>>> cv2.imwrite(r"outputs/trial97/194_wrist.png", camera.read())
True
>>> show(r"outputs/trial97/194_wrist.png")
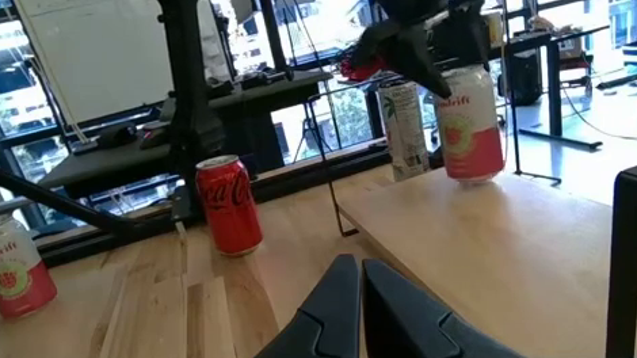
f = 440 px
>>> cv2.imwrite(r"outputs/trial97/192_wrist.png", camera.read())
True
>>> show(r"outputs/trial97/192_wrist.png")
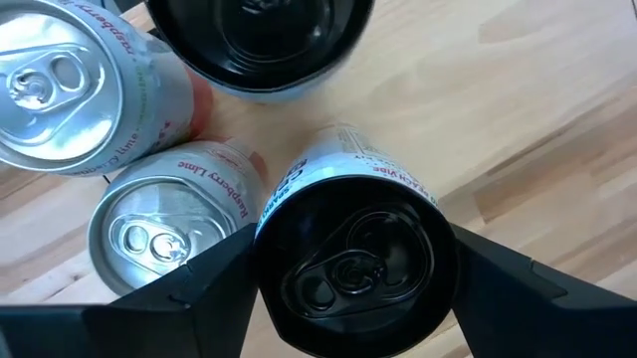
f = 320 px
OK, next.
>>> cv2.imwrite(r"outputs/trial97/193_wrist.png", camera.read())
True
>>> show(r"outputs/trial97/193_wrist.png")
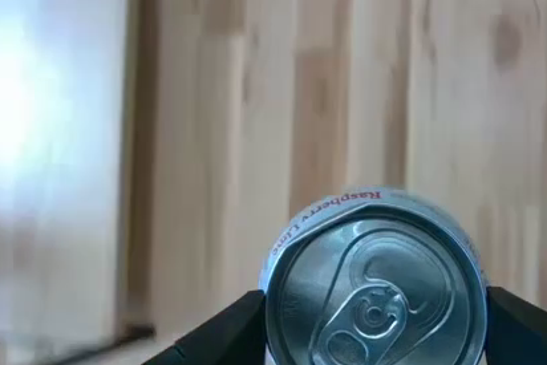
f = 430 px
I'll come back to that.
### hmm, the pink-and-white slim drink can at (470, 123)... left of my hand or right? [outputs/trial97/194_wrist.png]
right

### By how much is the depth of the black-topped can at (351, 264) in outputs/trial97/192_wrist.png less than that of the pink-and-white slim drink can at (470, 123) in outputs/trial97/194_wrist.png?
0.396 m

